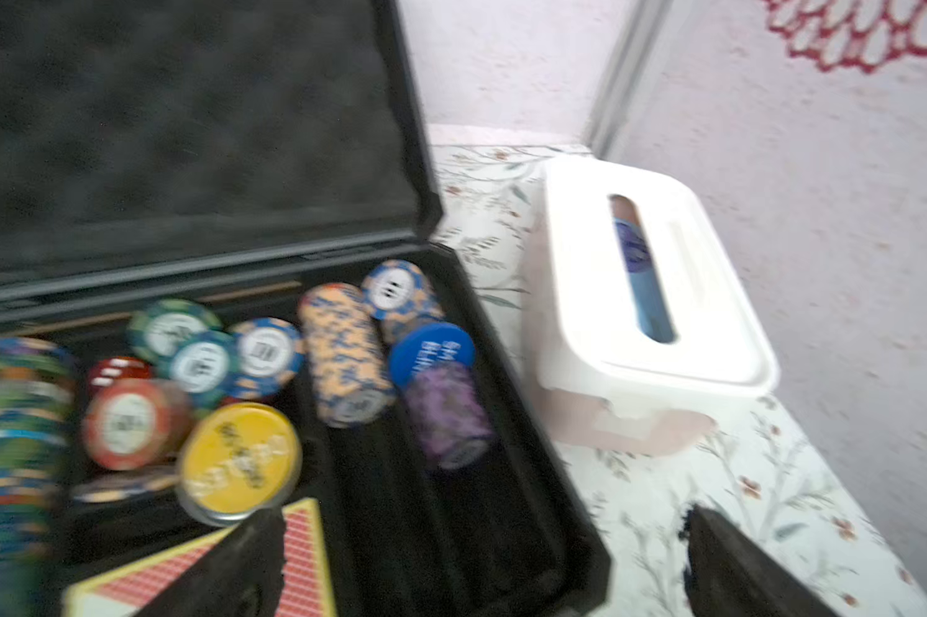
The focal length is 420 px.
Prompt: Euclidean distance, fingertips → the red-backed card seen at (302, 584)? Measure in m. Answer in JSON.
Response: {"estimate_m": 0.130}

